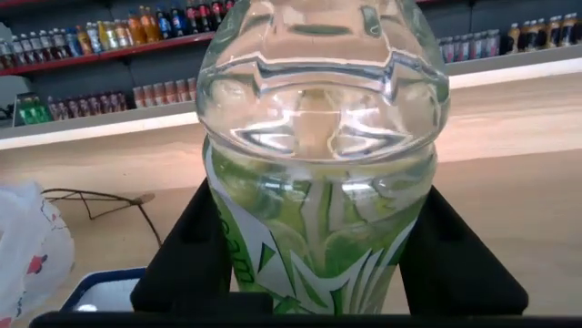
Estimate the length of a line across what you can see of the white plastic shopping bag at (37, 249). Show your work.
Real size ≈ 16.5 cm
Opposite edges: (37, 184), (37, 306)
Size in pixels = 306 - 184 = 122 px
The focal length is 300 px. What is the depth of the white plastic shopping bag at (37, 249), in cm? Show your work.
Depth = focal length × real size / size in pixels = 300 × 16.5 / 122 = 40.6 cm
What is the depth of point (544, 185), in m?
0.416
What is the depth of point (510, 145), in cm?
49.3
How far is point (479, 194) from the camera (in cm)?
42.1
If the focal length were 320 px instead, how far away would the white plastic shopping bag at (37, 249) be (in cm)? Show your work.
Depth = focal length × real size / size in pixels = 320 × 16.5 / 122 = 43.3 cm
